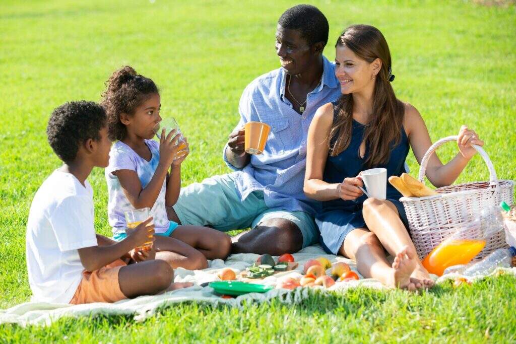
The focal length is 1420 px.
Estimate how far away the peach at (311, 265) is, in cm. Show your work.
Endpoints: (303, 271), (322, 264)
Actual span: about 13.3 cm
Span in the image = sqrt((322 - 303)^2 + (271 - 264)^2) = 20 px
Depth = focal length * actual span / span in the image = 1420 * 13.3 / 20 = 944.3 cm
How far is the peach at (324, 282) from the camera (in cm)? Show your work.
Endpoints: (315, 279), (334, 283)
Actual span: about 11.5 cm
Span in the image = sqrt((334 - 315)^2 + (283 - 279)^2) = 19 px
Depth = focal length * actual span / span in the image = 1420 * 11.5 / 19 = 859.5 cm
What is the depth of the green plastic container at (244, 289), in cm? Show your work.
Endpoints: (210, 287), (272, 287)
Actual span: about 35.2 cm
Span in the image = 272 - 210 = 62 px
Depth = focal length * actual span / span in the image = 1420 * 35.2 / 62 = 806.2 cm
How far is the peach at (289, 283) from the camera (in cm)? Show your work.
Endpoints: (279, 284), (300, 284)
Actual span: about 12.0 cm
Span in the image = 300 - 279 = 21 px
Depth = focal length * actual span / span in the image = 1420 * 12.0 / 21 = 811.4 cm
